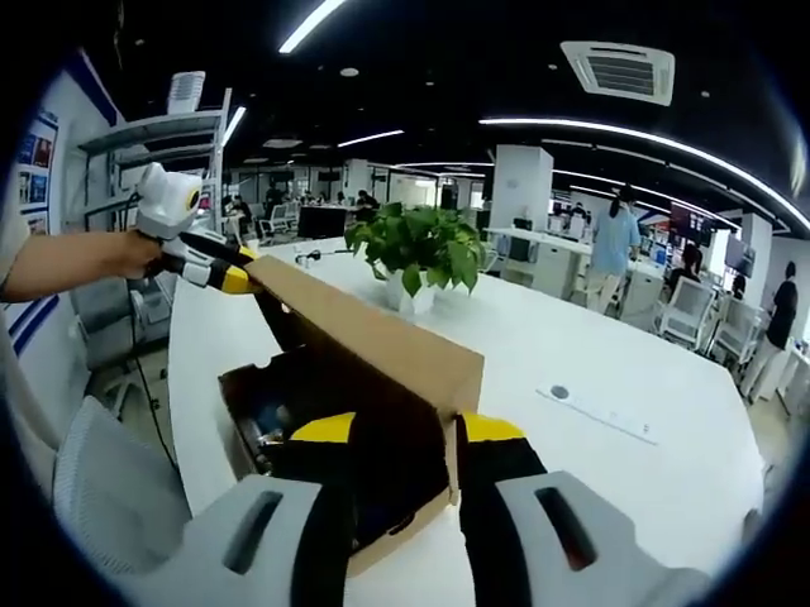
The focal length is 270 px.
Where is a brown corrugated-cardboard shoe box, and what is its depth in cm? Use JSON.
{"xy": [384, 363], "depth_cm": 12.8}
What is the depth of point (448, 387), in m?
0.114
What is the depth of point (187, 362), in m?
0.422
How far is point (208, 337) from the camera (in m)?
0.525
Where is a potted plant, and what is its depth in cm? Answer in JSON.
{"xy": [428, 252], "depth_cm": 63.7}
